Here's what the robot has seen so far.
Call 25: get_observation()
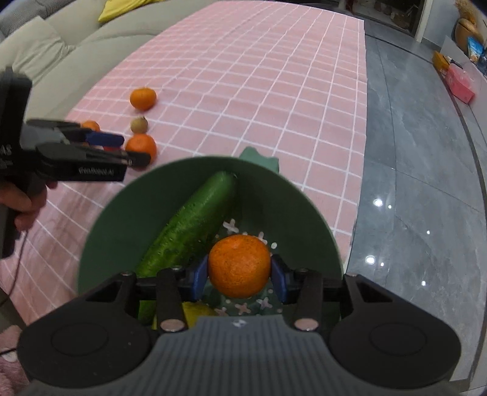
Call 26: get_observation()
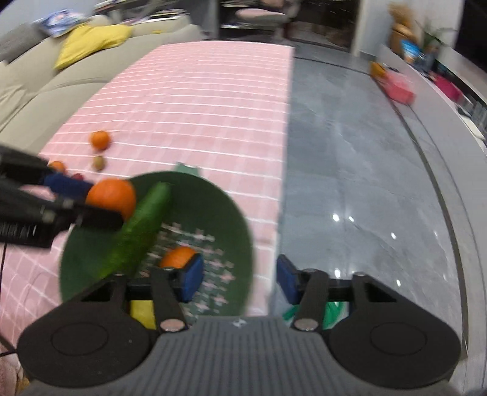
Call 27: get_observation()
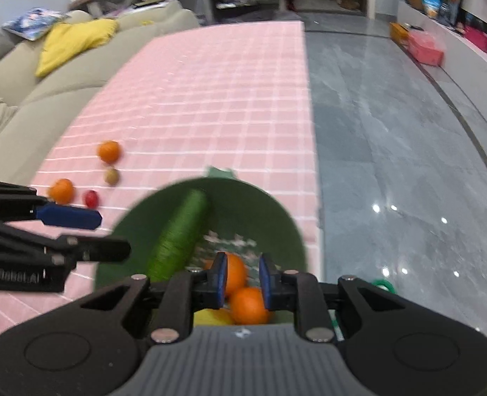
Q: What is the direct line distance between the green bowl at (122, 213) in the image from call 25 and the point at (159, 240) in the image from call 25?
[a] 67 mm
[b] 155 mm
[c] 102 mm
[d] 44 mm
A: d
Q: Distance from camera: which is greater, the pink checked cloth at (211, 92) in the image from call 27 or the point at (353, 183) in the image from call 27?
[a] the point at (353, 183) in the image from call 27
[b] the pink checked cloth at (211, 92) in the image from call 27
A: a
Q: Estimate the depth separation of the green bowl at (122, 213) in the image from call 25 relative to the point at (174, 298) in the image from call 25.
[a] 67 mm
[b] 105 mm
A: b
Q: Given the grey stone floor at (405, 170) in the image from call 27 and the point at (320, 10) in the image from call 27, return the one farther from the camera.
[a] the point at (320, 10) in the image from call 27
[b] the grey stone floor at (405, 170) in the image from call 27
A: a
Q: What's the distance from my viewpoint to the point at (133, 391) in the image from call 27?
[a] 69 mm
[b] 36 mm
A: b
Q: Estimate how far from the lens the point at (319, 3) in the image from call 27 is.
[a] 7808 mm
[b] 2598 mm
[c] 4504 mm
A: b
